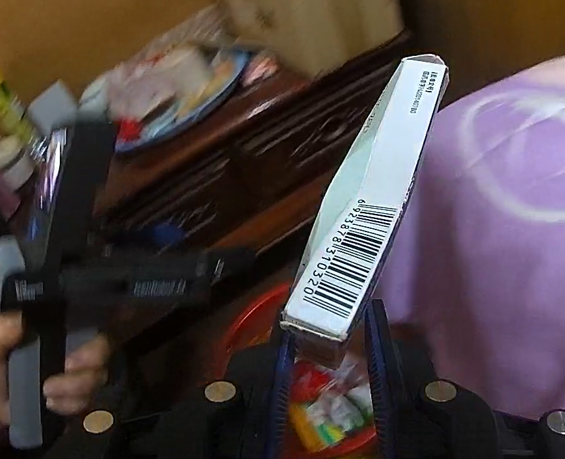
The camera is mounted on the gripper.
Q1. Camera distance of point (481, 229), in millimetres?
A1. Around 209 millimeters.

Q2. Determine whether point (65, 153) or point (249, 107) is closer to the camera.
A2. It looks like point (65, 153) is nearer.

Q3. What's the spatial distance between point (481, 229) and point (249, 107), in millimetres?
A3. Just about 487 millimeters.

Q4. What's the distance to point (51, 393) from the camera position, in millimetres?
A4. Roughly 200 millimeters.

Q5. Length of the straight line joining point (433, 194) and point (65, 153), in millimetres?
A5. Close to 233 millimeters.

Q6. I need the actual distance from point (51, 393) to point (237, 15), not the on-screen one. Answer in millimetres.
A6. ~771 millimeters

Q7. Estimate the camera's range to point (433, 194). Answer in millimetres.
A7. Maybe 264 millimeters.

